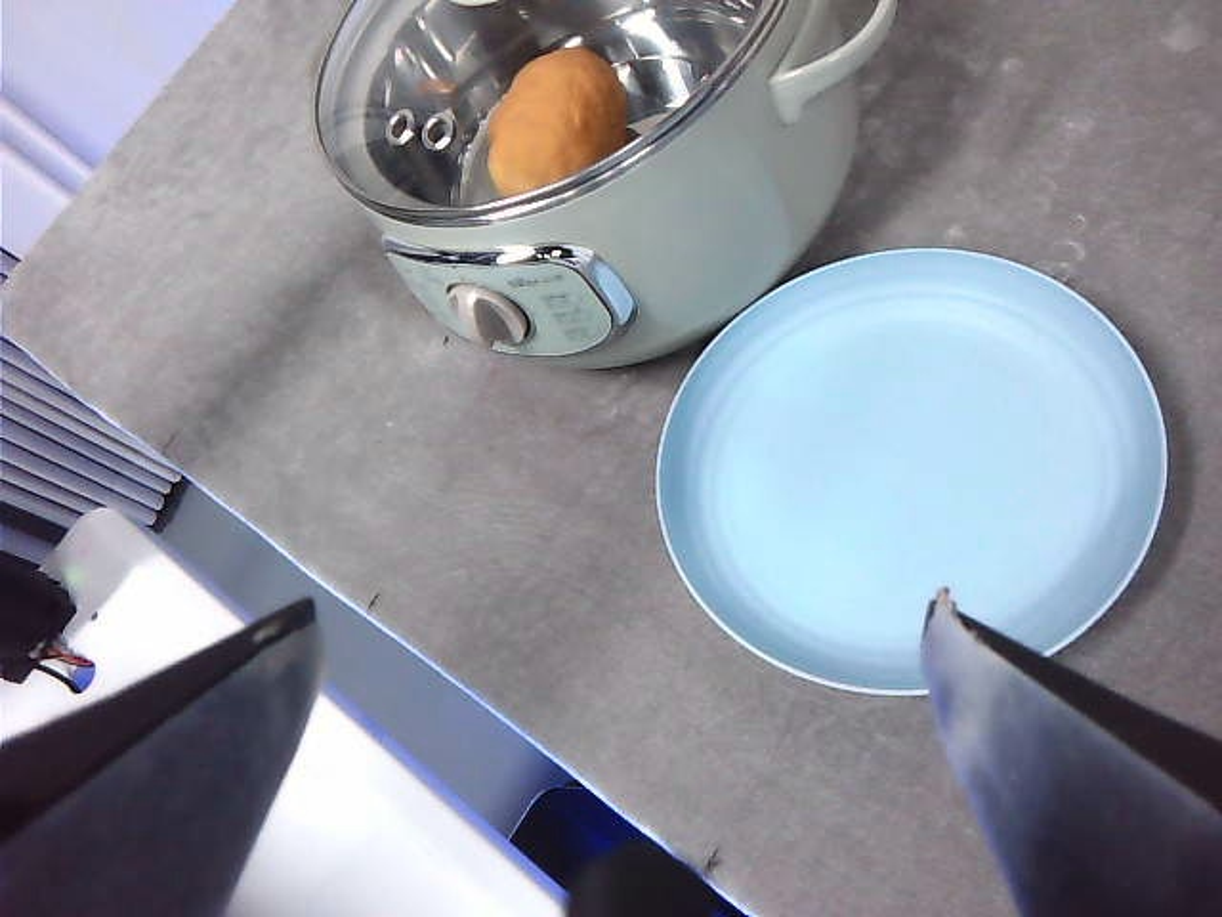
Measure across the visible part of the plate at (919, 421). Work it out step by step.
Actual size ~ 19.9 cm
Edge pixels: (666, 543), (1153, 393)
Apparent size = sqrt((1153 - 666)**2 + (543 - 393)**2) = 510 px
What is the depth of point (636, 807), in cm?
35.8
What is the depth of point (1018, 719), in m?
0.11
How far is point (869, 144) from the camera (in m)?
0.46
